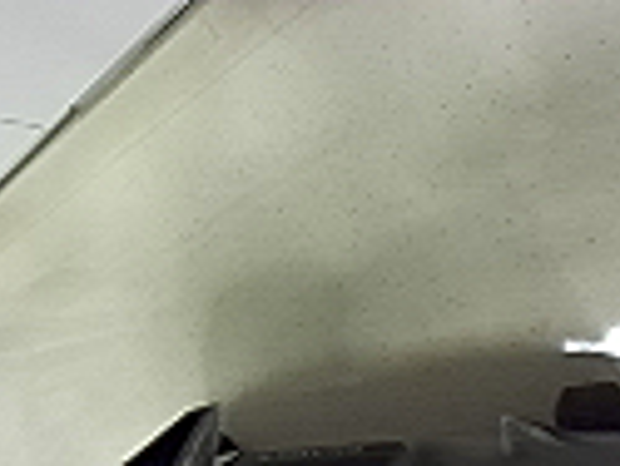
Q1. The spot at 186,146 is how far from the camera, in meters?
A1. 0.852

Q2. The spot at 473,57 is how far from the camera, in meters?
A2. 0.611

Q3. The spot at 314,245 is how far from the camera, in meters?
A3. 0.705

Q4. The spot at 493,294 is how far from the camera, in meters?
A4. 0.586

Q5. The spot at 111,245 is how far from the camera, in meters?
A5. 0.956

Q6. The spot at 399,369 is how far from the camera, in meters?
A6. 0.635

